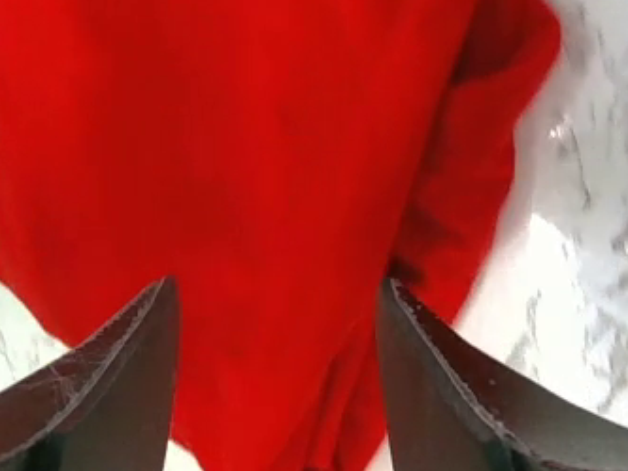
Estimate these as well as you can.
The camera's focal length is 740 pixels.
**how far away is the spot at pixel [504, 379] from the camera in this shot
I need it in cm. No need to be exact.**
I'd say 10 cm.

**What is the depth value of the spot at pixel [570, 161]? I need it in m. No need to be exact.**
I'd estimate 0.17 m.

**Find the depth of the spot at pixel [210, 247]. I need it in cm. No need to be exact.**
The camera is 22 cm from the spot at pixel [210, 247].

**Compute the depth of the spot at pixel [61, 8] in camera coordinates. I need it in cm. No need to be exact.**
About 23 cm from the camera.

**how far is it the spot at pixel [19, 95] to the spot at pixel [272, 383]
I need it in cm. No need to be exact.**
Looks like 14 cm.

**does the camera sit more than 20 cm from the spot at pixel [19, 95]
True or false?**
True

